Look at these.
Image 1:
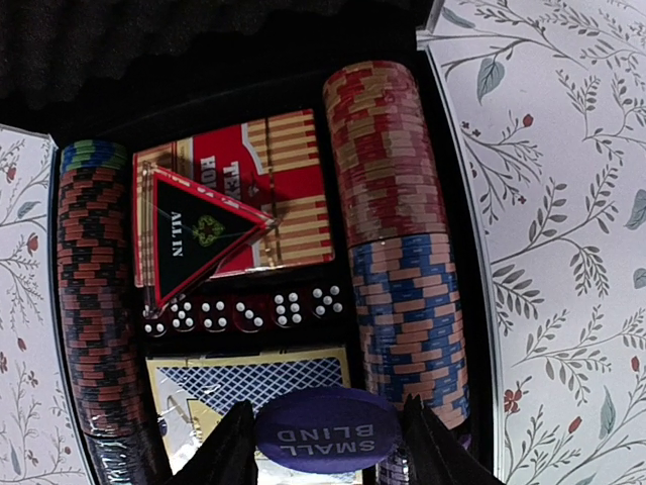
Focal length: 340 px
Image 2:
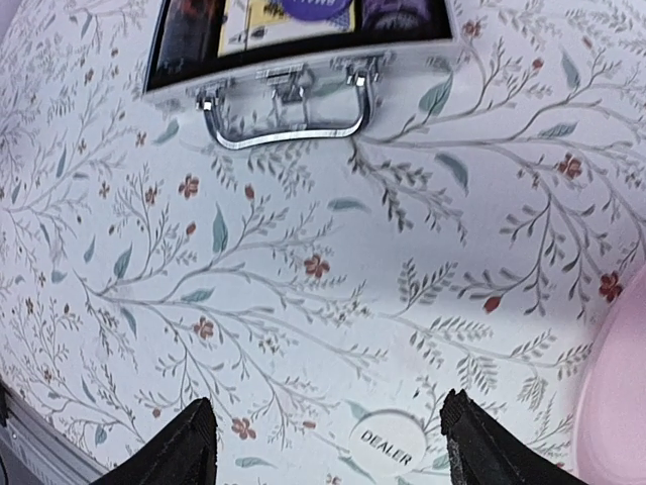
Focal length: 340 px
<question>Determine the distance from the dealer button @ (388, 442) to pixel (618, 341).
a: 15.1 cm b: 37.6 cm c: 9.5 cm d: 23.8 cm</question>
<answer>a</answer>
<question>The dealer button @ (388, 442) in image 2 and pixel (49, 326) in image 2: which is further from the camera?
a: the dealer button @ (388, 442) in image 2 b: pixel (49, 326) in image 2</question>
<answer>b</answer>
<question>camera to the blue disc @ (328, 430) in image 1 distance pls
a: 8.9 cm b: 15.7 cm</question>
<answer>a</answer>
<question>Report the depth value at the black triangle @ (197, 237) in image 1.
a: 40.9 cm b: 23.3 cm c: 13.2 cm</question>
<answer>c</answer>
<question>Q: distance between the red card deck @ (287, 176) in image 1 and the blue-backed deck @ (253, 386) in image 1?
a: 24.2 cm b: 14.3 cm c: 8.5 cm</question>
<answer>c</answer>
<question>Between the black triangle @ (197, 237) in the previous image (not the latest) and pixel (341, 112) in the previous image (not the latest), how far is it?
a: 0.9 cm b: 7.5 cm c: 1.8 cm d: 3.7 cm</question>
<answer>b</answer>
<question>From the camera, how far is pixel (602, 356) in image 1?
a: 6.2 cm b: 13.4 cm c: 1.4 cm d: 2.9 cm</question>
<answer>b</answer>
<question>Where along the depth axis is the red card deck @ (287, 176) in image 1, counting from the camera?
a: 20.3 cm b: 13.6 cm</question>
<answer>b</answer>
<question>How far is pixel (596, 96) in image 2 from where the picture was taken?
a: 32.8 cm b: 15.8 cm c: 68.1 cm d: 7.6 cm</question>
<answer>b</answer>
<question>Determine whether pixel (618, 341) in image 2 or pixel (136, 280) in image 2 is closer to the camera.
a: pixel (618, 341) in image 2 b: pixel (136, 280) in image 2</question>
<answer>a</answer>
